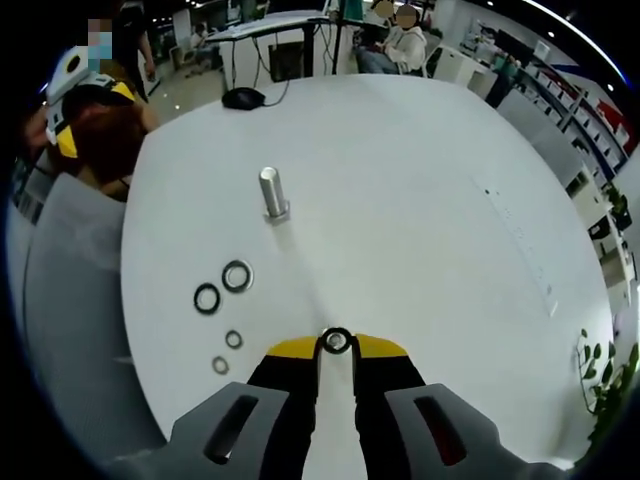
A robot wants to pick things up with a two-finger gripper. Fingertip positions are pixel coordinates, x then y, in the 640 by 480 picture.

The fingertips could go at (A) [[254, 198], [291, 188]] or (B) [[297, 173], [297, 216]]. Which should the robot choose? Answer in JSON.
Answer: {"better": "A", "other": "slips"}

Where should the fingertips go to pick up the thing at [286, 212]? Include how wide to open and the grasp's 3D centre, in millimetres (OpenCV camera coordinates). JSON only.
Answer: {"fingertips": [[246, 200], [299, 187]], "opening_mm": 56, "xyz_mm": [-56, -51, 208]}

